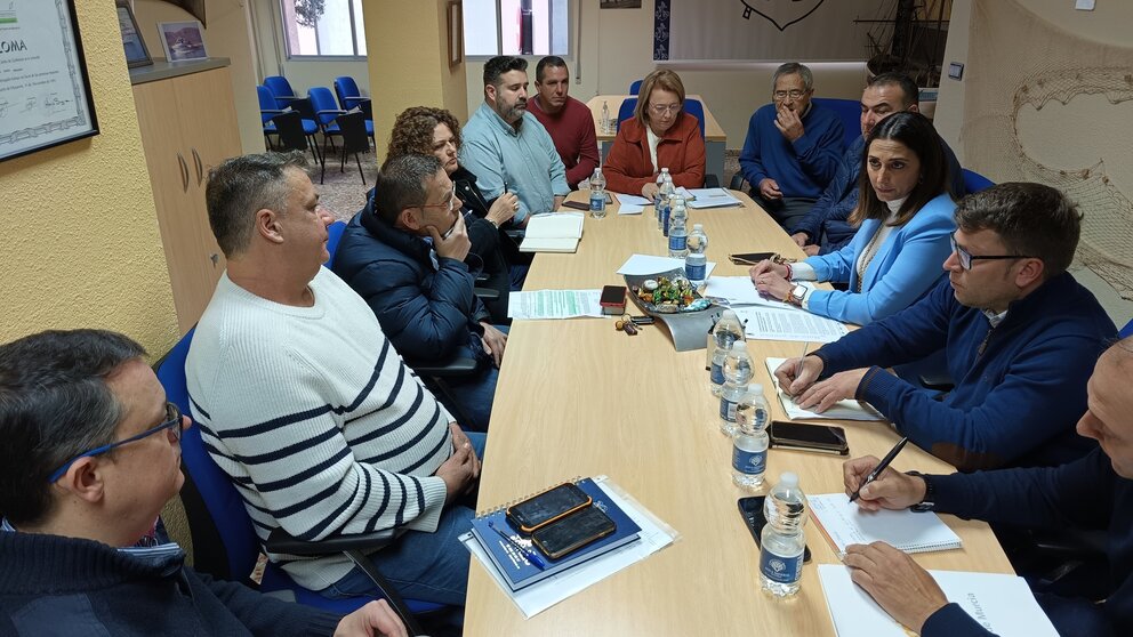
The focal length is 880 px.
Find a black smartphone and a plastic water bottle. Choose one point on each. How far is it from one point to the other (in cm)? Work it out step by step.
Black smartphone: at (572, 532), depth ≈ 134.3 cm
Plastic water bottle: at (782, 538), depth ≈ 126.7 cm
Gap across the image ≈ 30.2 cm
Depth gap = 134.3 - 126.7 = 7.6 cm
Distance = √(gap across the image² + depth gap²) = √(30.2² + 7.6²) = 31.1 cm
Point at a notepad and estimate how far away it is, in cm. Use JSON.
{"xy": [880, 526], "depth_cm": 137.4}
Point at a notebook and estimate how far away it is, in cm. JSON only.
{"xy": [532, 572], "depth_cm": 127.9}
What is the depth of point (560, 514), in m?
1.38
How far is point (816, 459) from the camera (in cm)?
155.8
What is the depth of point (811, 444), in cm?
157.8
